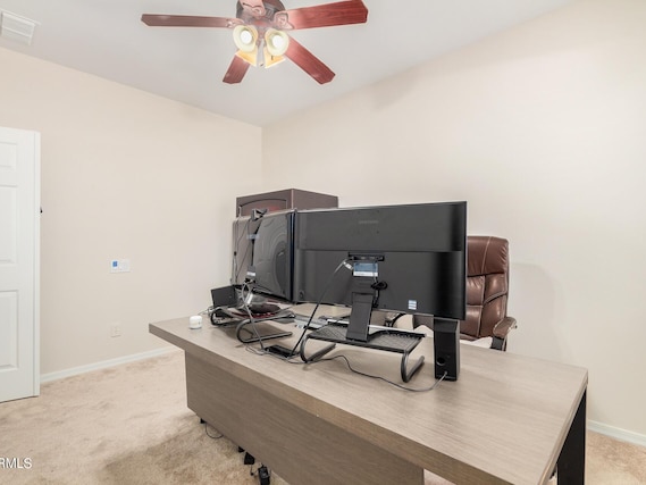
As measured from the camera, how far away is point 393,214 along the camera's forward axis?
3.38 feet

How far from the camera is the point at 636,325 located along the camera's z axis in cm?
188

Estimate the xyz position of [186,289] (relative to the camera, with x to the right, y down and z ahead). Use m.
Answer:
(-1.49, 0.51, 3.47)

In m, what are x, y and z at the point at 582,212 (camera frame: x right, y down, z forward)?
(1.62, -0.18, 2.03)

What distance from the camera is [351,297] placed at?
3.64ft

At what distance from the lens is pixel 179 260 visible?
11.2 feet

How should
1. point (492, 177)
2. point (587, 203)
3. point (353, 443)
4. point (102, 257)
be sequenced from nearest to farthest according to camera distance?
point (353, 443) → point (587, 203) → point (492, 177) → point (102, 257)

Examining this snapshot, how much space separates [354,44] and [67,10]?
1.95 metres

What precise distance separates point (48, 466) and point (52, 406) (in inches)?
30.4

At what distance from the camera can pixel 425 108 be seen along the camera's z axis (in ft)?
8.94

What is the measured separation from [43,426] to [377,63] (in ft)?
11.6

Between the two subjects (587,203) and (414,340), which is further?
(587,203)

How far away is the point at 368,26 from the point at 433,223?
6.32 feet

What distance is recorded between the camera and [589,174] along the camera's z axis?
2.01m

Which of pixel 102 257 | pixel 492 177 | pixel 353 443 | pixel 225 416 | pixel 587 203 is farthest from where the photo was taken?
pixel 102 257

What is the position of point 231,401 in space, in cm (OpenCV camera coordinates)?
(-48, 83, 167)

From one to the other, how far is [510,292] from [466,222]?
5.57 ft

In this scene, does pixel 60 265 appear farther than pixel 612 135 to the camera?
Yes

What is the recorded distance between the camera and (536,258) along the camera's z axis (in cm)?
219

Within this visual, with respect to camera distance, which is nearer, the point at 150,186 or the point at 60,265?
the point at 60,265

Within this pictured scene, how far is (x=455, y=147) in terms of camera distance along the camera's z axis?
8.41 ft

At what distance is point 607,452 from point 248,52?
3060 mm

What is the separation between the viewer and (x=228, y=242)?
3.83 metres
